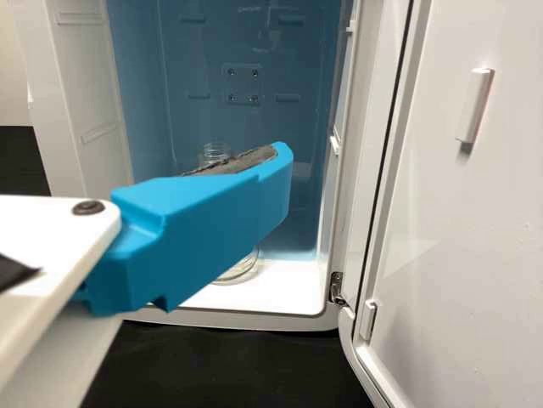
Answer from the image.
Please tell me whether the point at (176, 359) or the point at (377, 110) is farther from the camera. the point at (176, 359)
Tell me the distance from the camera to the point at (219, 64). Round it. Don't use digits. forty-five centimetres
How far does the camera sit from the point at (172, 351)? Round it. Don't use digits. thirty-five centimetres
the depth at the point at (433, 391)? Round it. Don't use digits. twenty-three centimetres
